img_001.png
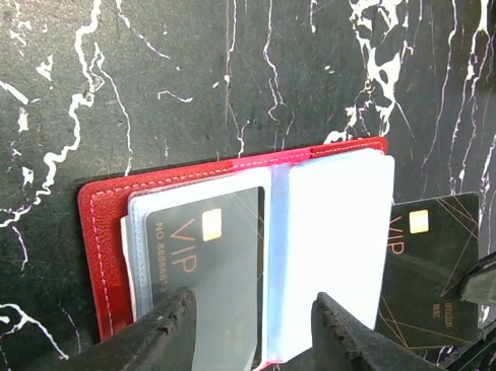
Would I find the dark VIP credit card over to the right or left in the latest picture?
Right.
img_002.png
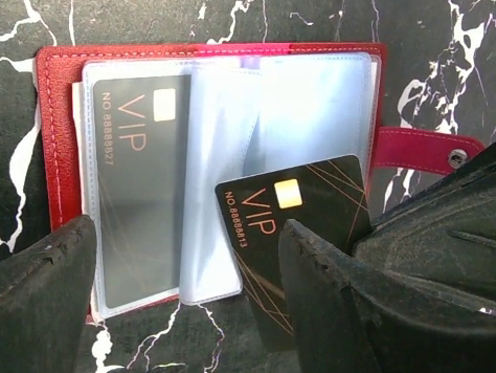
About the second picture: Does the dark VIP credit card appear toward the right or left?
Left.
